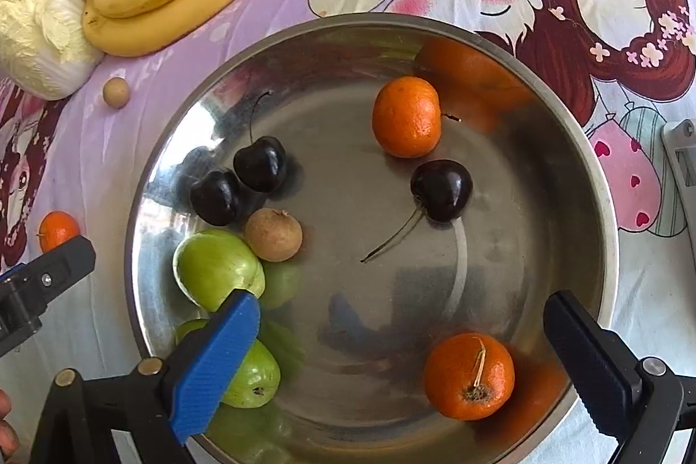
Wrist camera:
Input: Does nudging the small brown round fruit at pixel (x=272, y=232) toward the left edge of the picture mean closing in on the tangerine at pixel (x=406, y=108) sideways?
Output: No
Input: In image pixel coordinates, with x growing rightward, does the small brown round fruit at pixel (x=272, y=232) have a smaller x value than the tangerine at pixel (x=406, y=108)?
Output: Yes
